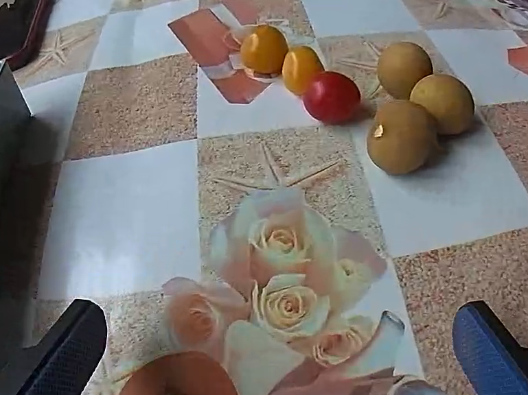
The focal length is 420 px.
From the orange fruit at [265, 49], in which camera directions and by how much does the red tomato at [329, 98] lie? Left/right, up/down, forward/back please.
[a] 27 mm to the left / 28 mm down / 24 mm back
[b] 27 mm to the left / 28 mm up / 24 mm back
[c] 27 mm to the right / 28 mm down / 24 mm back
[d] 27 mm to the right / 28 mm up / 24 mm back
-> [c]
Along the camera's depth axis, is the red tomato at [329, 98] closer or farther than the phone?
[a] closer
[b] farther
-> [a]
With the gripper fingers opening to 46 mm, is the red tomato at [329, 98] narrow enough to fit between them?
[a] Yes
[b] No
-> [a]
